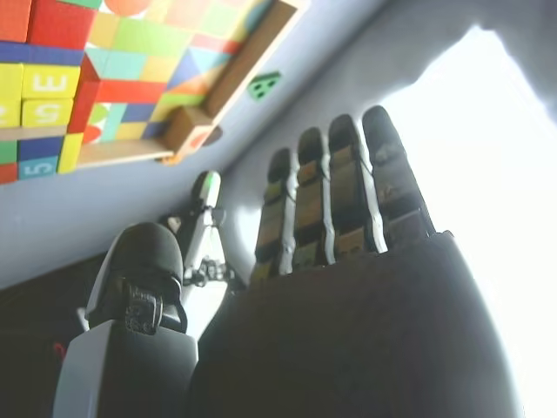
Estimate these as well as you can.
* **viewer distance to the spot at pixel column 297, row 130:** 0.747 meters
